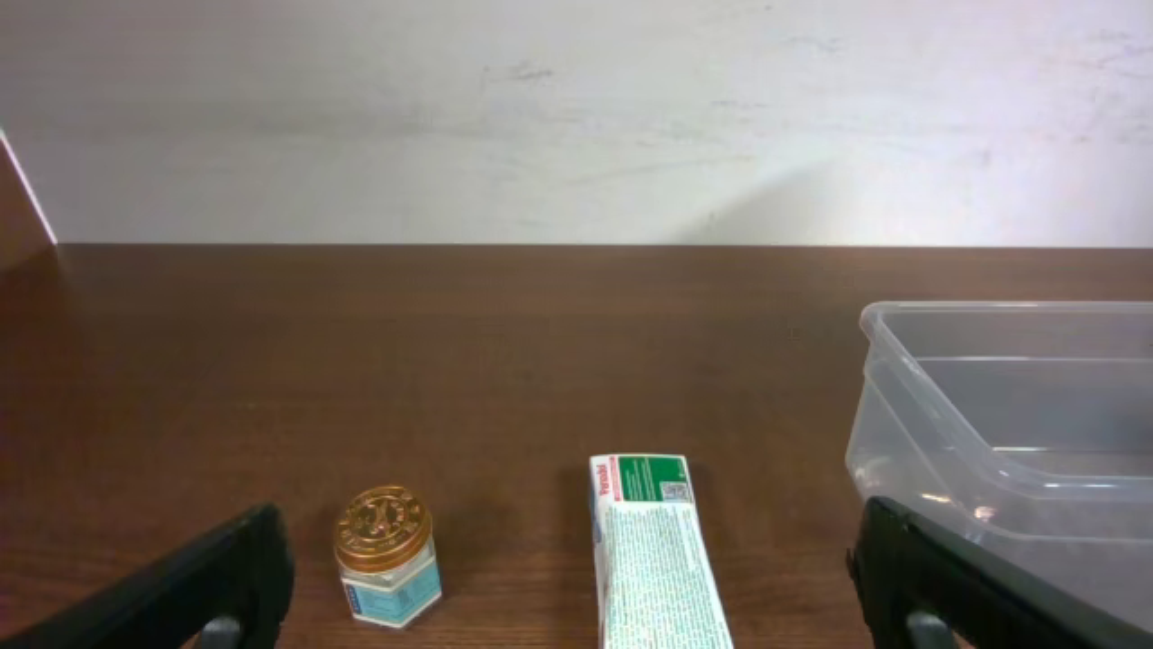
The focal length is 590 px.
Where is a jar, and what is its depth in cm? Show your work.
Position in the image: (386, 550)
Opposite edges: (338, 564), (433, 551)
Size in pixels = sqrt((433 - 338)^2 + (564 - 551)^2) = 96 px
Physical size ≈ 3.8 cm
Distance = focal length * physical size / size in pixels = 590 * 3.8 / 96 = 23.4 cm
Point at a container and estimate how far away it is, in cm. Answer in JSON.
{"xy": [975, 352], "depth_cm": 31.8}
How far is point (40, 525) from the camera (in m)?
0.306
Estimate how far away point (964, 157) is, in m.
0.584
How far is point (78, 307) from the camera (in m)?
0.513
